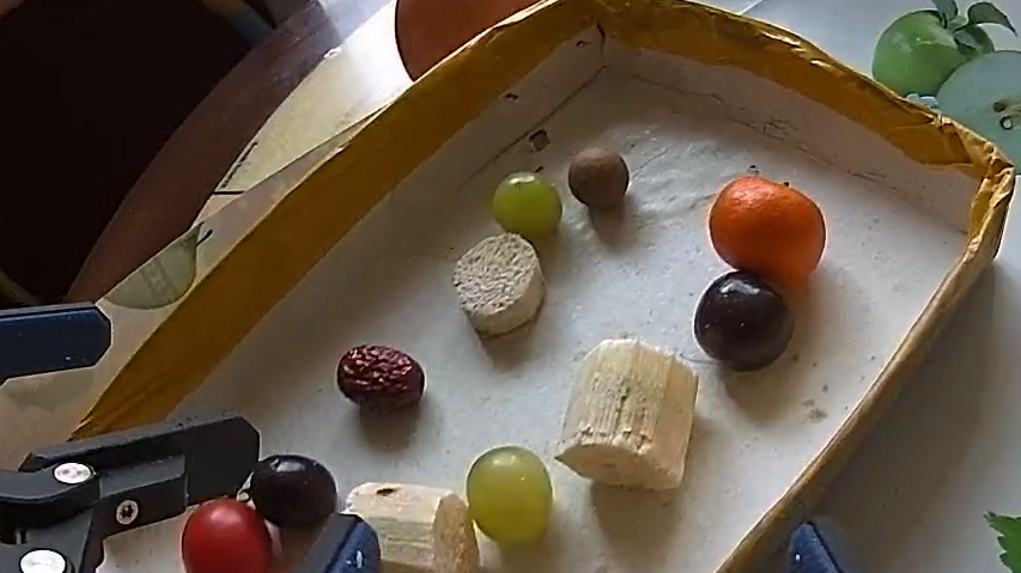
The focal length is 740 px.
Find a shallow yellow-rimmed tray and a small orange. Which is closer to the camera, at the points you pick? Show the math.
Shallow yellow-rimmed tray: at (703, 96), depth ≈ 27.1 cm
Small orange: at (763, 226), depth ≈ 20.4 cm
Compare the depths: 20.4 < 27.1
Closer to the camera: small orange
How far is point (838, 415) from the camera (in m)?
0.195
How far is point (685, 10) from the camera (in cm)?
25.0
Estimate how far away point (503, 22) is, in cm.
26.4
